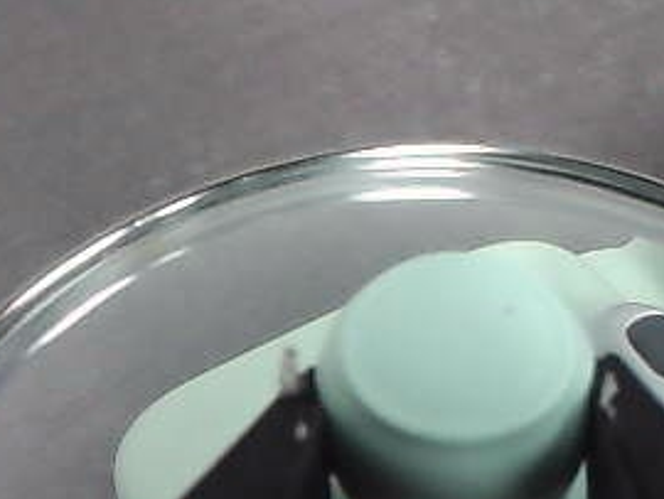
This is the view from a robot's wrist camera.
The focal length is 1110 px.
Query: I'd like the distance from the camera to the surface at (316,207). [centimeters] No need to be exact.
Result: 19
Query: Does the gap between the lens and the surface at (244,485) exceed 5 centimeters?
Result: Yes.
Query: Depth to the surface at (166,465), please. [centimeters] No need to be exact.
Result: 18
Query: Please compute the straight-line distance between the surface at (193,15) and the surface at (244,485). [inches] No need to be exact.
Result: 21
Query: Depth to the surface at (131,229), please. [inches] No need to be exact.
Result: 7
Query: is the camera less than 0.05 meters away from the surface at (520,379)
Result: No.
